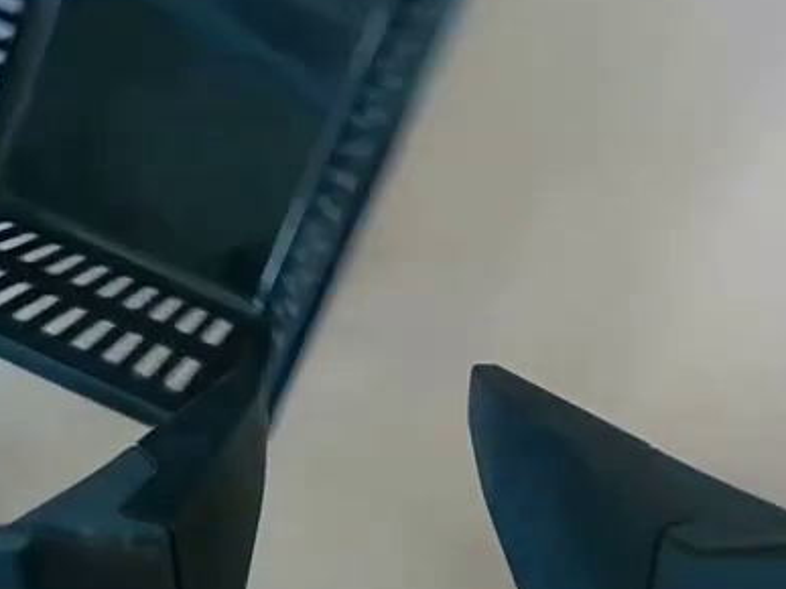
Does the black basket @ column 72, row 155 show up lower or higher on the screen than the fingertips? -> Higher
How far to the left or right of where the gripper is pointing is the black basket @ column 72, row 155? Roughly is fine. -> Left 8 cm
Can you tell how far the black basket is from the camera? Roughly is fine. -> 19 cm
